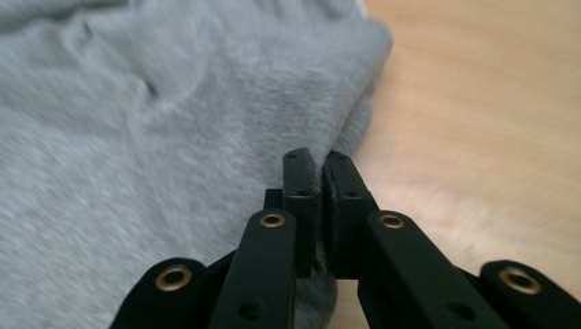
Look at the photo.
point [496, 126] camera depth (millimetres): 146
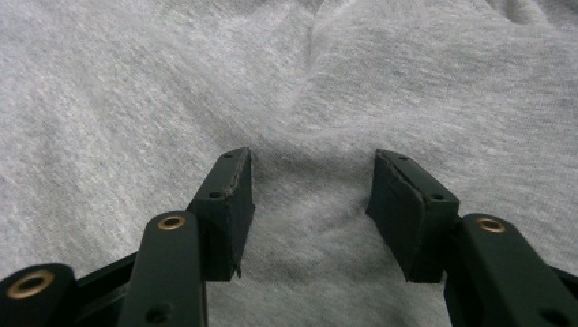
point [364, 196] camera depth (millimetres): 96
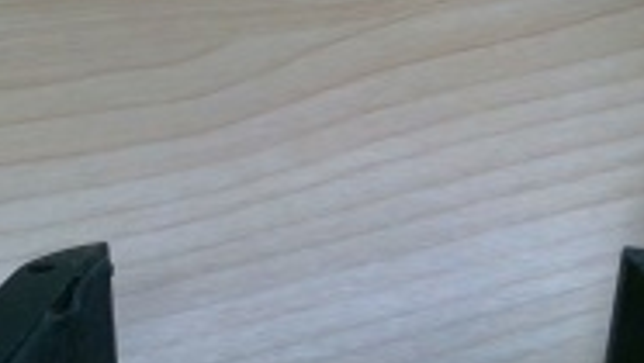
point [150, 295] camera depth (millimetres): 120
